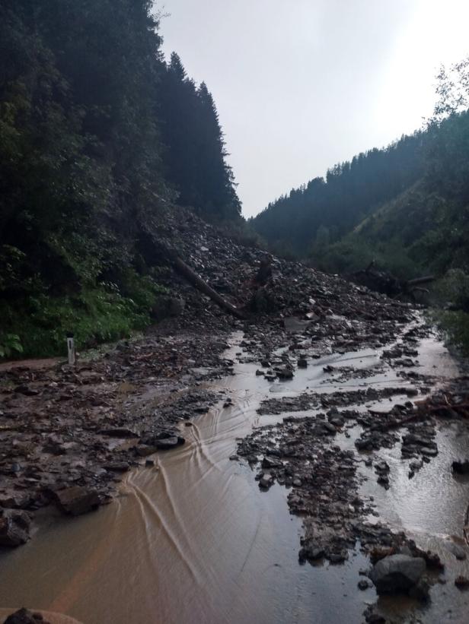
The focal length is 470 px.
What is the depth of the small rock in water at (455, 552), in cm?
392.0
